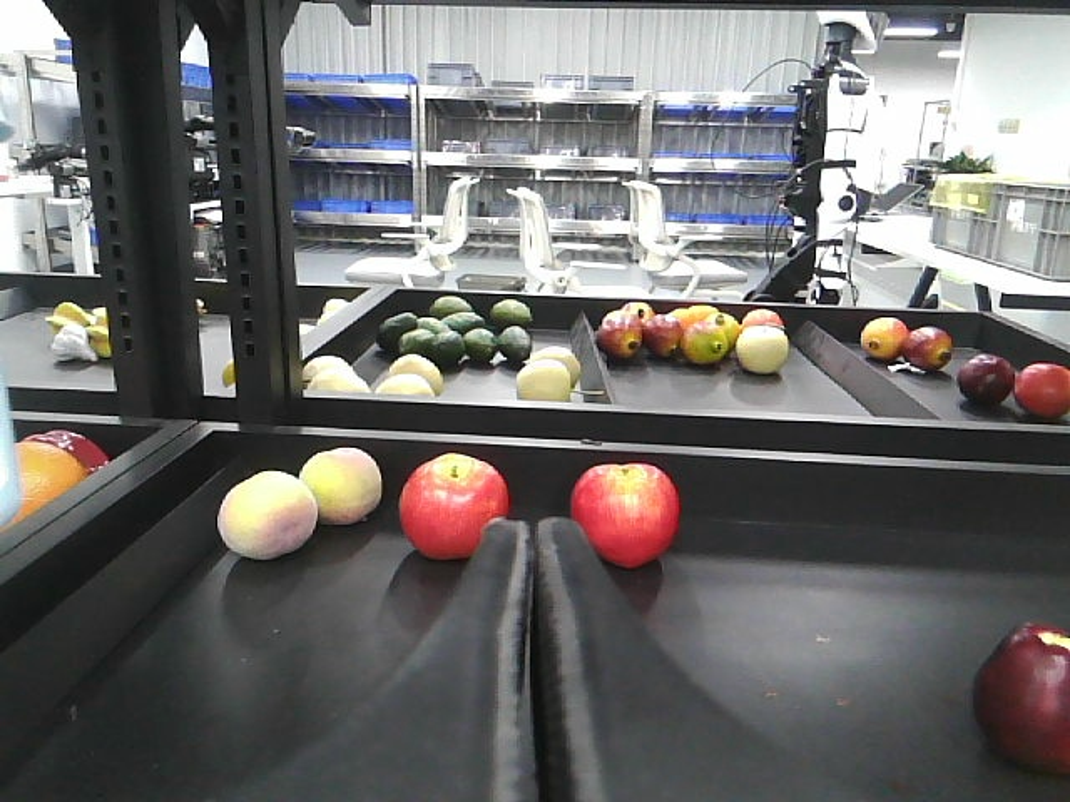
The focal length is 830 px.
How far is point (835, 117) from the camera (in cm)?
215.0
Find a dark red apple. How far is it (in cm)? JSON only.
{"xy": [1025, 694], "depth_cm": 48.3}
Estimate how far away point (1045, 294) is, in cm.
187.1
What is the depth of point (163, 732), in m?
0.523
